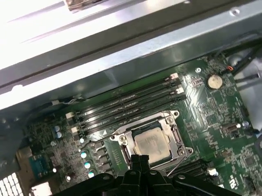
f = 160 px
> Give me the range from the camera to the coin battery at pixel [214, 80]. Answer in centimetres.
22
> Hey, how wide's the coin battery at pixel [214, 80], in centimetres?
2
